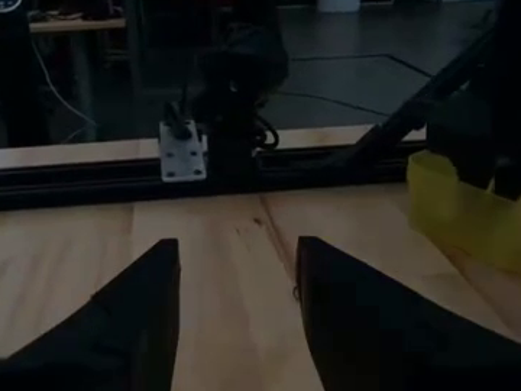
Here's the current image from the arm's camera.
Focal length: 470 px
What direction, left or right, puts the gripper in line with the yellow bin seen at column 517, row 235? -> Right
Is the gripper going to be short of the yellow bin even after moving 19 centimeters in the direction it points? -> Yes
